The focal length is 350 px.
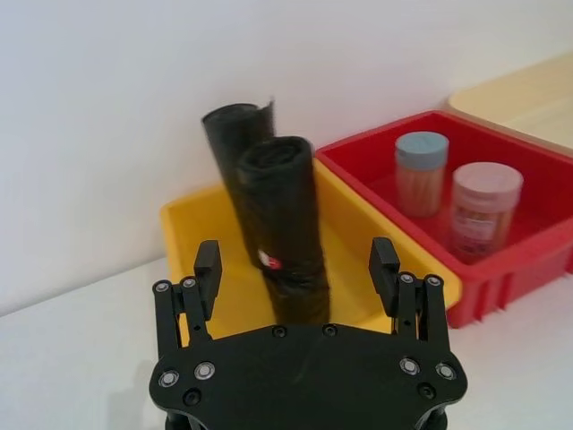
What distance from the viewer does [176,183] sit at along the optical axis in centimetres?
39.0

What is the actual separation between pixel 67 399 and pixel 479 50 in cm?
59.7

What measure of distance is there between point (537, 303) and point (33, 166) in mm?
449

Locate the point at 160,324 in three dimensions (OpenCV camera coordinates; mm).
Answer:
(-50, 45, 137)

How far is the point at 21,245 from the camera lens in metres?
0.352

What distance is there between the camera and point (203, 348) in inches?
4.49

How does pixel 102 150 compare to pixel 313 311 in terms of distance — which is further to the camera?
pixel 102 150

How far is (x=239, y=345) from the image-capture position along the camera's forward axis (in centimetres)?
11.5

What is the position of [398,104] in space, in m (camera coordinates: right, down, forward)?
(0.144, -0.137, 0.459)

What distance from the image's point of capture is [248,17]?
0.347 metres

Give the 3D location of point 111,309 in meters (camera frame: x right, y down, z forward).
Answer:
(-0.180, 0.102, 0.357)

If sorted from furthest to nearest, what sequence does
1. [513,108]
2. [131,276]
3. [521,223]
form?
1. [513,108]
2. [131,276]
3. [521,223]

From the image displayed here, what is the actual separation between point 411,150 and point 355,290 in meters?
0.144

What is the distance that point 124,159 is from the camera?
1.174ft

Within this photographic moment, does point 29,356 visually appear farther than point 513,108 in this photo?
No

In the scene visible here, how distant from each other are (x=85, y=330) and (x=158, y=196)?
0.150 meters

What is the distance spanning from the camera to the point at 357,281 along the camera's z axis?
12.89 inches

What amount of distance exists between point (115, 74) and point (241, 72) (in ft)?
0.395

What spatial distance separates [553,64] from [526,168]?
0.303 m

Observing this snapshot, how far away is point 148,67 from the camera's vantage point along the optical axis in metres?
0.330

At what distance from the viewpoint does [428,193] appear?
1.198ft

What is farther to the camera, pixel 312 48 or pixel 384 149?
pixel 384 149

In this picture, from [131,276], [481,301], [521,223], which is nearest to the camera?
[481,301]
